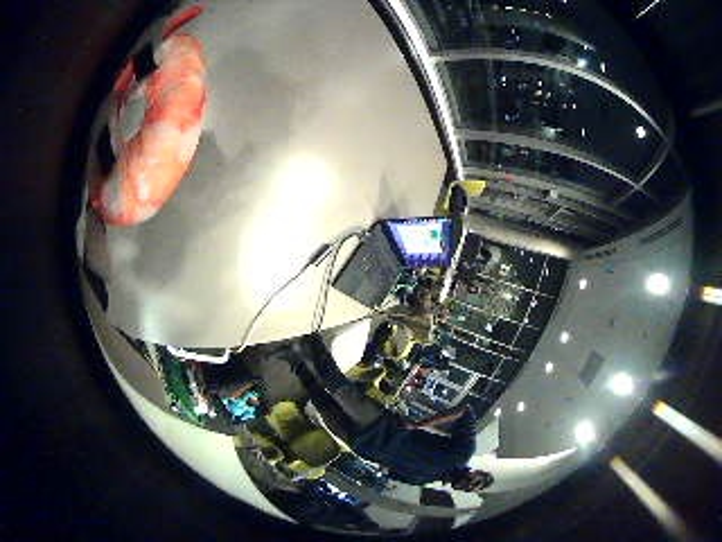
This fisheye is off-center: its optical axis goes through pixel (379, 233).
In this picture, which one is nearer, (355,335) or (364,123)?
(364,123)

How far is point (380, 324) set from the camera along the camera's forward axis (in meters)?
2.546

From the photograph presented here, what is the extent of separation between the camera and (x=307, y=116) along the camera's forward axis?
0.913 feet

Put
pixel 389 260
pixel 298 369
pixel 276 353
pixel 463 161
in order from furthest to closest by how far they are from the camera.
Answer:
pixel 463 161 > pixel 298 369 > pixel 276 353 > pixel 389 260

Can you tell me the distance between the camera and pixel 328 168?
1.173 ft

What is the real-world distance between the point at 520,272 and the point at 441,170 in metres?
5.963

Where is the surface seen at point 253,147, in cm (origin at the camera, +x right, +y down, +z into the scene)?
(-21.3, -12.8, 21.9)

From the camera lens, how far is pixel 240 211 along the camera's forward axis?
22.9 cm

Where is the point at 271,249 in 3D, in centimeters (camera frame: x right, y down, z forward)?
(-21.9, 4.6, 29.4)

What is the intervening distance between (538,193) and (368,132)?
3758 millimetres

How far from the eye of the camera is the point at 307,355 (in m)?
1.240

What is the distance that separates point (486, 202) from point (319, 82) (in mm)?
4262

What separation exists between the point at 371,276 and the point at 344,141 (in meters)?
0.442

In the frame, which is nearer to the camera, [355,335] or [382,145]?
[382,145]

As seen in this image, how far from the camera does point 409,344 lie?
8.862 feet

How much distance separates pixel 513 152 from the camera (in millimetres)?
3291

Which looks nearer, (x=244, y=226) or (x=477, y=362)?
(x=244, y=226)

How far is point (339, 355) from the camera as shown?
118.3cm

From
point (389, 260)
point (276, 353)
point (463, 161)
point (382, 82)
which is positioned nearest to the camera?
point (382, 82)

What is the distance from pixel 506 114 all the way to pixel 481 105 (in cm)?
57.7

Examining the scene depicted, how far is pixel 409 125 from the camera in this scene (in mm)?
563

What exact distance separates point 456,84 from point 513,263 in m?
5.591

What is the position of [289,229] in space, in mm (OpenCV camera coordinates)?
(-190, 6, 318)
